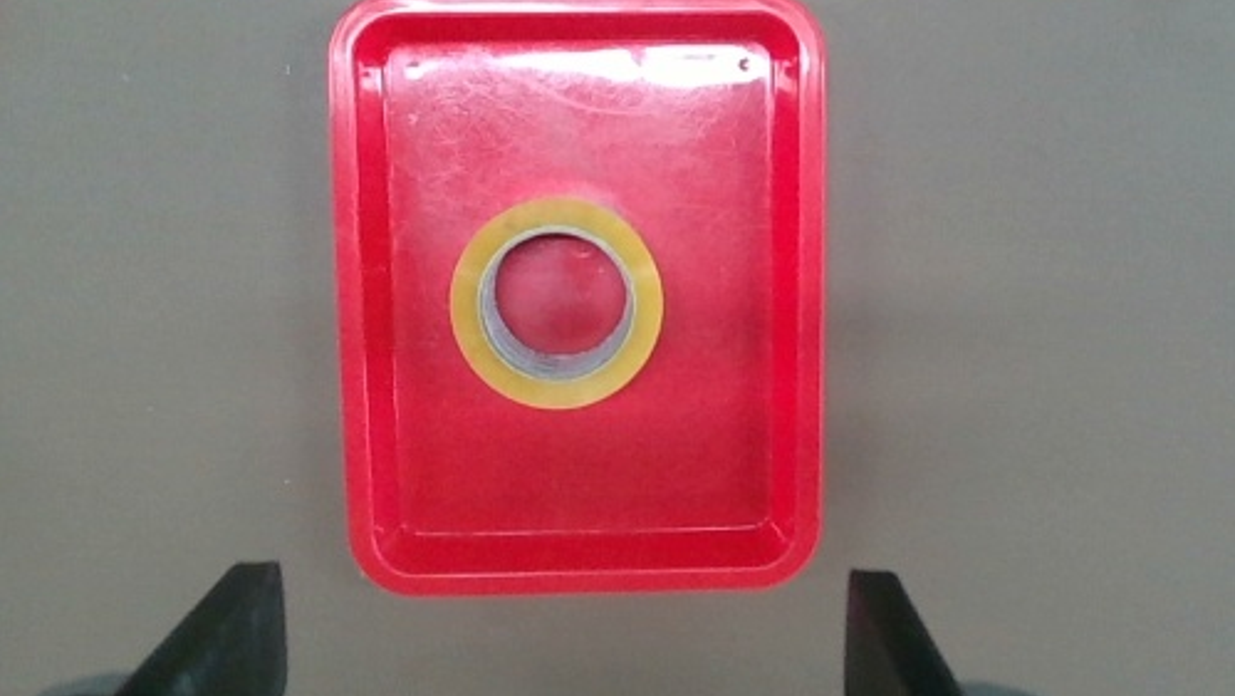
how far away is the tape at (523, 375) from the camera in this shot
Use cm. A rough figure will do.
It's roughly 50 cm from the lens.
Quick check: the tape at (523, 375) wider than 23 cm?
No
